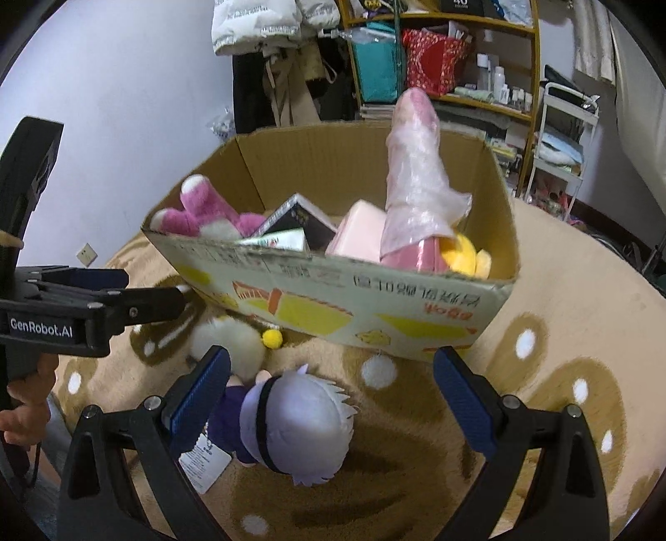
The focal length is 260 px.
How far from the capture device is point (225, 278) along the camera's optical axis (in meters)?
0.166

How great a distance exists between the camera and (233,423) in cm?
13.7

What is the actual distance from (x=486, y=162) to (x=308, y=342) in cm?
19.7

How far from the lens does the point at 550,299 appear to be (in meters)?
0.178

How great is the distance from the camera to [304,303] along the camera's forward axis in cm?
15.3

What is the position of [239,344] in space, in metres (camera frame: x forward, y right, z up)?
(0.172, -0.066, -0.049)

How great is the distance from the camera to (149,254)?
0.317m

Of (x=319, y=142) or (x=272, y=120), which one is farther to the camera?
(x=272, y=120)

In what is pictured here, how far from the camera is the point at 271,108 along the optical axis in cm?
89.3

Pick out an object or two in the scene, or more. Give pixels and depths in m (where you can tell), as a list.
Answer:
- yellow plush (462, 254): 0.130 m
- pink plush (200, 212): 0.170 m
- open cardboard box (374, 300): 0.122 m
- white fluffy plush (227, 341)
- pink wrapped roll (416, 175): 0.123 m
- shelf (485, 105): 0.597 m

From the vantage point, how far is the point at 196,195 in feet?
0.525

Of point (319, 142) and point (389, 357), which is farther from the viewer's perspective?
point (319, 142)

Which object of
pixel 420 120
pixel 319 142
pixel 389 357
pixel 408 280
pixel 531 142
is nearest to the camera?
pixel 408 280

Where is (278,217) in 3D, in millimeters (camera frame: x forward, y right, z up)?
(178, -38, 42)

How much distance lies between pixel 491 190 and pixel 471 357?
0.400 ft

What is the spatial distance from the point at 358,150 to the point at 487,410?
212 millimetres

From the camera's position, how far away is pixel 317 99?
0.921 m

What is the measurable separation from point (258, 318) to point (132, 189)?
1130 millimetres
